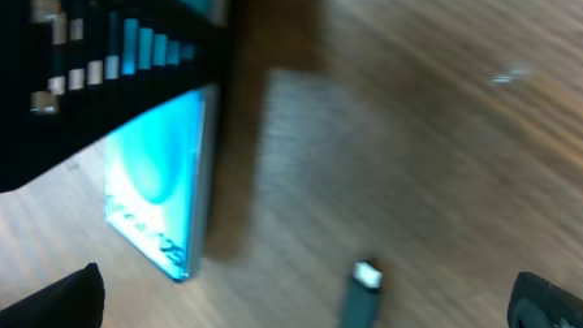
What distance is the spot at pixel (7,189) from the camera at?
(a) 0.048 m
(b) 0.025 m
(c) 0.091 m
(c)
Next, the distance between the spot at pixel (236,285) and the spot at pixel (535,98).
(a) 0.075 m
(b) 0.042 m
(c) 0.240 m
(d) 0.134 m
(d)
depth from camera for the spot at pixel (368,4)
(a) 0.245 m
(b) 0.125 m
(b)
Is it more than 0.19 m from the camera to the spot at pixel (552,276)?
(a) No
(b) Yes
(a)
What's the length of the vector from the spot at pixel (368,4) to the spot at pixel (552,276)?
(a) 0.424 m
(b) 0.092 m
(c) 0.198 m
(b)
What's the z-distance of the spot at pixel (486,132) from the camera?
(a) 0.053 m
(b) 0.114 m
(b)
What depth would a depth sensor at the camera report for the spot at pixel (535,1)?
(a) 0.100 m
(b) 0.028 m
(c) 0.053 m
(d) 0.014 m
(a)
